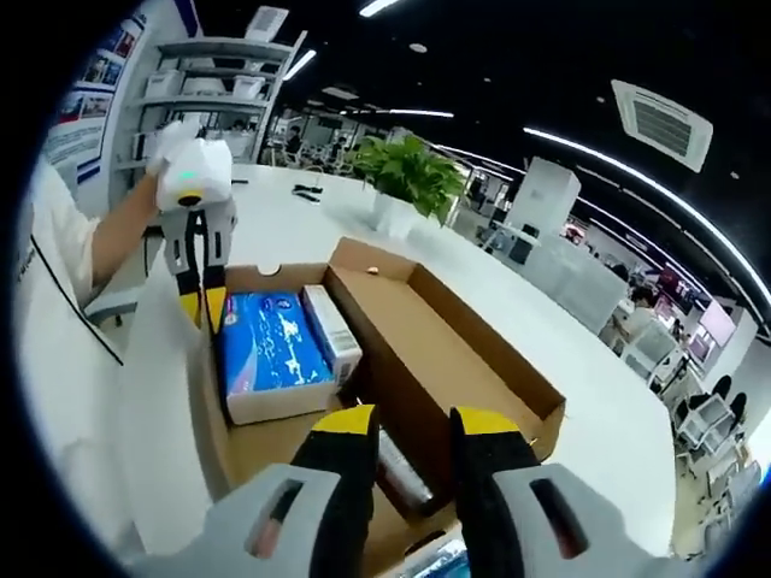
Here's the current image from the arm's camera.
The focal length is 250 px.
The width across the box seen at 339,343 works out to 3.3 centimetres.
Between the tissue pack seen at 280,378 and the potted plant, the one that comes first in depth is the tissue pack.
